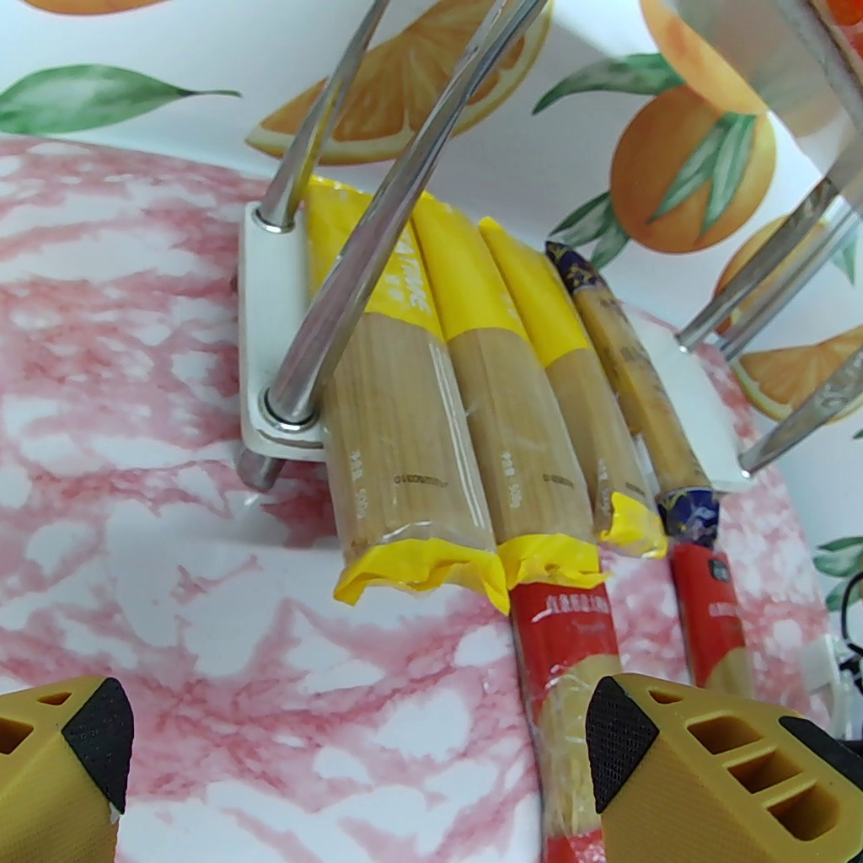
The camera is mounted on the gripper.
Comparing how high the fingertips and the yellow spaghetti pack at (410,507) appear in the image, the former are lower.
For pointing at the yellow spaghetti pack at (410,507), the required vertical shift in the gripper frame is down.
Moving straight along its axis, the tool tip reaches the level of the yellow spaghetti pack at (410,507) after 0.127 m.
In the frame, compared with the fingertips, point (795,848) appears lower.
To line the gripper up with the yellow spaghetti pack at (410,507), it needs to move 0.033 m to the right.
